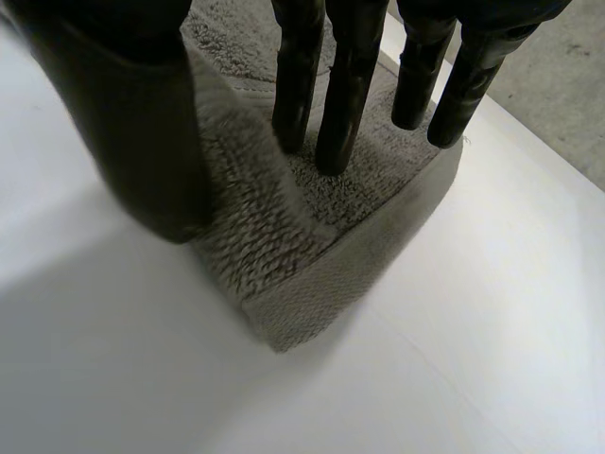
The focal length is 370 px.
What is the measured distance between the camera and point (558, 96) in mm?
522

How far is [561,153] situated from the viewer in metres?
0.545

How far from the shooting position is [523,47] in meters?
0.522

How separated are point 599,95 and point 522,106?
9.0 centimetres

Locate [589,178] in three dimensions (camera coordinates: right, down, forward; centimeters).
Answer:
(42.4, -6.7, 53.8)

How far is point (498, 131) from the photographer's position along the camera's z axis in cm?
45.2

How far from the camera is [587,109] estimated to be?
0.510 meters

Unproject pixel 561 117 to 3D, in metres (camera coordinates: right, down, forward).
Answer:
(0.377, -0.152, 0.528)

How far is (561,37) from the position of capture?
19.53 inches

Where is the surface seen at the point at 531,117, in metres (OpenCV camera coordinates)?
(0.345, -0.157, 0.547)

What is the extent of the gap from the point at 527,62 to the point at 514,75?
0.021m

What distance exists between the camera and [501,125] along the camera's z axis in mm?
480

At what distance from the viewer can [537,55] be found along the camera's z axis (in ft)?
1.693

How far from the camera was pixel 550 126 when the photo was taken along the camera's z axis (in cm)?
53.9

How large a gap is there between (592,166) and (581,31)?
184 millimetres
